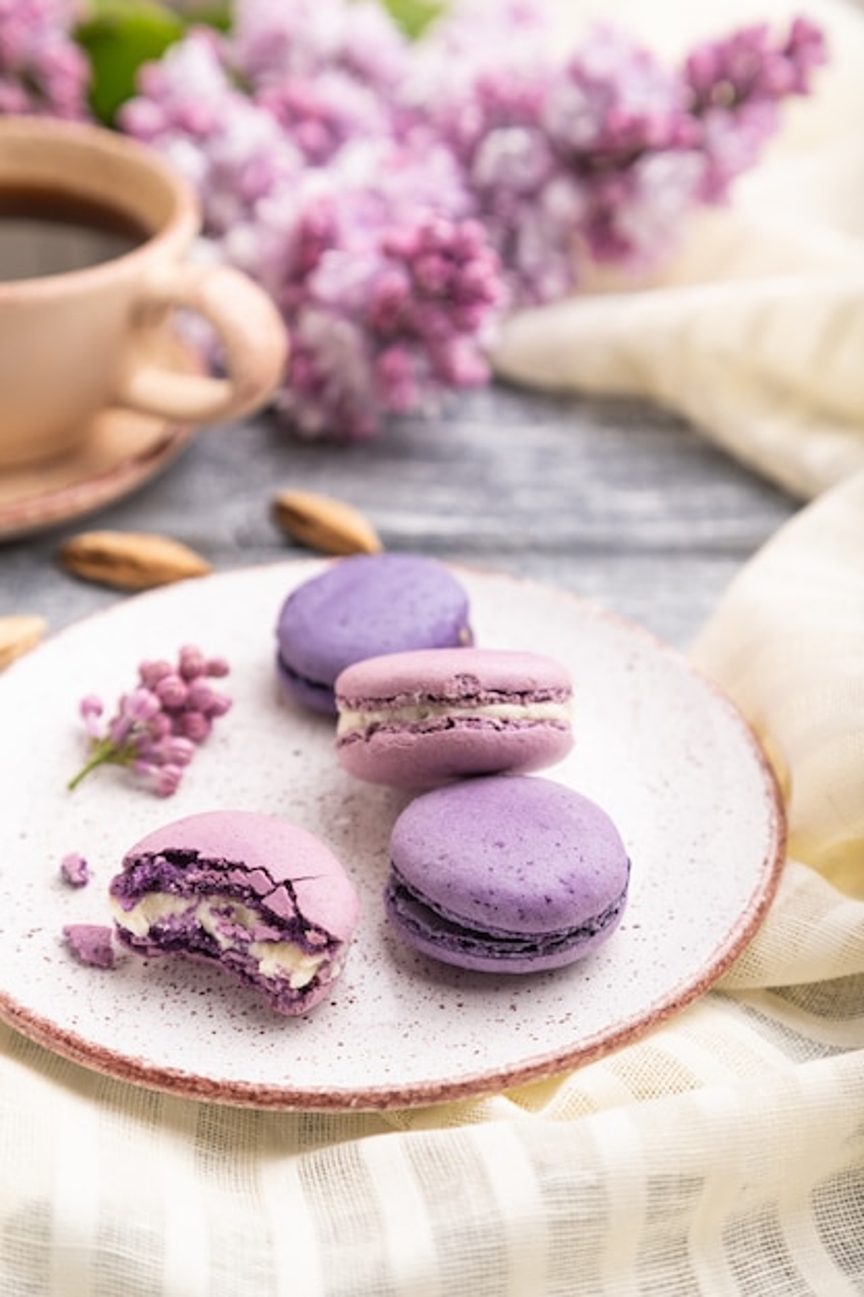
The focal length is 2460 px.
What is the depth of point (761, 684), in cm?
52.0
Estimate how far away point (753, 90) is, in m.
0.66
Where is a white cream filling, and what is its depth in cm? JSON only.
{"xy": [452, 709], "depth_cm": 46.5}
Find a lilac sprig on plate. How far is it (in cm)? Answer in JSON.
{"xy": [156, 719], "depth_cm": 49.7}
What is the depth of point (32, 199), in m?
0.63
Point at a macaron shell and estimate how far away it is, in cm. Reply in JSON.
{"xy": [508, 871], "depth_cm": 44.2}
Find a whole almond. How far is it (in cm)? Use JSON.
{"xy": [129, 560], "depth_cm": 57.4}
